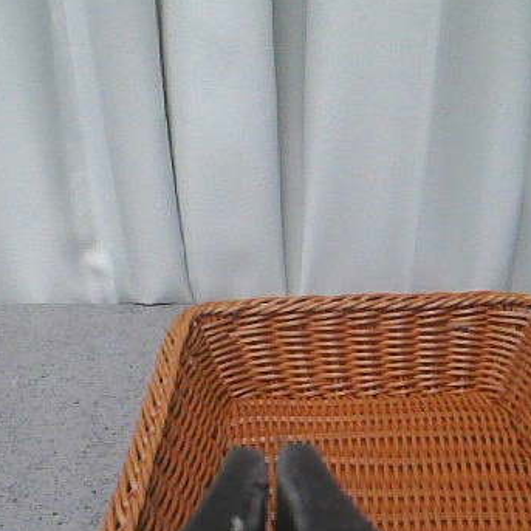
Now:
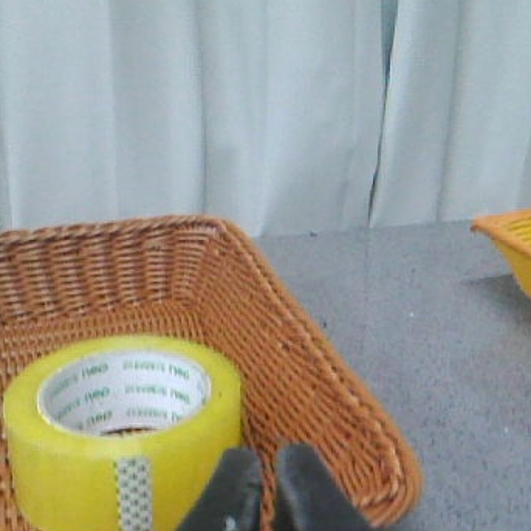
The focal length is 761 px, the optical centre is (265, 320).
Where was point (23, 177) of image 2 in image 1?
[319, 230]
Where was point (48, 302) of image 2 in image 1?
[338, 378]
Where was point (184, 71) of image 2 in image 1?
[511, 122]
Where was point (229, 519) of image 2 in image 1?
on the gripper
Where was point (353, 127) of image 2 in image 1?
out of view
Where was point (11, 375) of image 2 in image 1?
hidden
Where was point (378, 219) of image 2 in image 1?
out of view
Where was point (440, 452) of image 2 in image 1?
out of view
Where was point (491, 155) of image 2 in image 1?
out of view
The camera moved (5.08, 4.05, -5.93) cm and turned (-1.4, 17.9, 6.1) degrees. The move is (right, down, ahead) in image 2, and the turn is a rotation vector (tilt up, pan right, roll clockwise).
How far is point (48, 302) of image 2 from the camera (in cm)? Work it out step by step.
Match in image 1: (338, 378)
Lens distortion: small
With the camera's turn undone = (338, 378) rotated by (1.4, -17.9, -6.1) degrees = (103, 365)
Parallax in y = 365 - 302 = 63 px
Pixels from centre = 365 - 320 = 45 px
Depth = (focal length * move down - pixels from centre * move ahead) / parallax = (761 * 4.05 - 45 * (-5.93)) / 63 = (3082.05 - (-266.85)) / 63 = 3348.9 / 63 = 53.2 cm
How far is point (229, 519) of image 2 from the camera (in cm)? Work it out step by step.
Match in image 1: it moves with the camera, so can't triangulate
Estimated depth ≈ 8.7 cm
